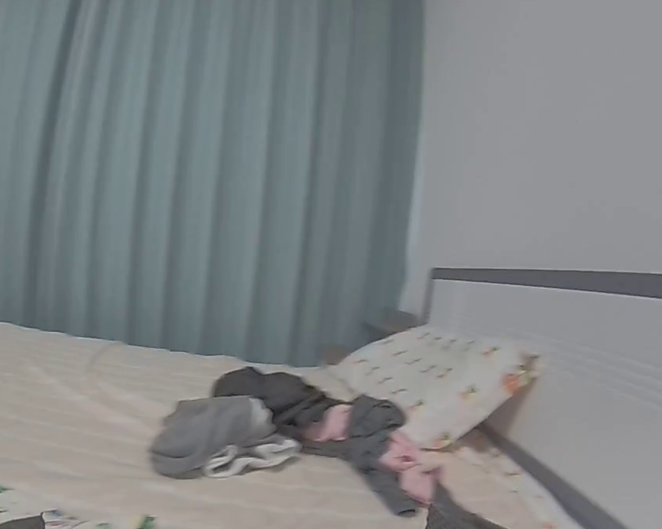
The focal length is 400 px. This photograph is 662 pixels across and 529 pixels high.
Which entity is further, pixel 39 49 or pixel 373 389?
pixel 39 49

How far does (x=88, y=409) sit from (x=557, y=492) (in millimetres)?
1027

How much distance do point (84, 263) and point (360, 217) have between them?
1303mm

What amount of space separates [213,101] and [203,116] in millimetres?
85

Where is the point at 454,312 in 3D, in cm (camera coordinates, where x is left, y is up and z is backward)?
(-43.4, -16.0, -141.6)

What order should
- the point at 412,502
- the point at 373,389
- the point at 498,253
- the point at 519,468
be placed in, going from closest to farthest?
the point at 412,502 < the point at 519,468 < the point at 373,389 < the point at 498,253

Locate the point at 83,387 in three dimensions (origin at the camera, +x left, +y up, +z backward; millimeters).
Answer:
(611, -302, -845)

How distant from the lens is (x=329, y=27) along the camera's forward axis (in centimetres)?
189.8

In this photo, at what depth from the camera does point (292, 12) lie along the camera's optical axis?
1.848 meters

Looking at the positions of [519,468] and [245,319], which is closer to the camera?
[519,468]

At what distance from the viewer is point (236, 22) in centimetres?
178.4

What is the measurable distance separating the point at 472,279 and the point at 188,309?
1176mm

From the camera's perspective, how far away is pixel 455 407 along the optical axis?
35.80 inches

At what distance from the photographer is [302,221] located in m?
1.849

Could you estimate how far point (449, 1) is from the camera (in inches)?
67.67

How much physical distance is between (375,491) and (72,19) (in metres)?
2.323

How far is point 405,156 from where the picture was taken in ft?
6.517

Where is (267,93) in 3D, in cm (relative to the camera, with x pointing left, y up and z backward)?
(26.6, 79.6, -180.8)

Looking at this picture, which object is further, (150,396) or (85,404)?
(150,396)

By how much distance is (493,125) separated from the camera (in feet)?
4.468

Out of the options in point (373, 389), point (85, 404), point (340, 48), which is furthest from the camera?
point (340, 48)

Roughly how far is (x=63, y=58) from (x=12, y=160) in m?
0.571

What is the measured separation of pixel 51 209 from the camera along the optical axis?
1561mm
